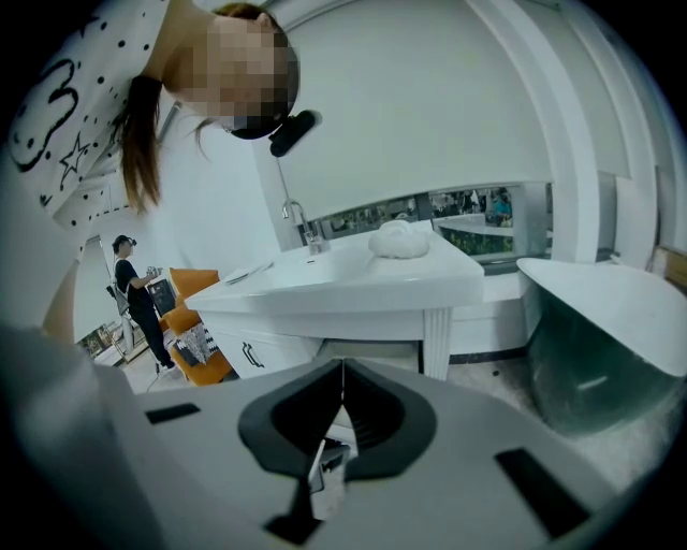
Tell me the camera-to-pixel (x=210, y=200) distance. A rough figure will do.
Around 0.94 metres
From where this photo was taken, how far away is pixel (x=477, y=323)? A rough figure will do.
Around 0.66 metres
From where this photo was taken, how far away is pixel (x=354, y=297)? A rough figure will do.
Around 0.24 metres
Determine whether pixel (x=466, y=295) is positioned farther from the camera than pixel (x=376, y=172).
No
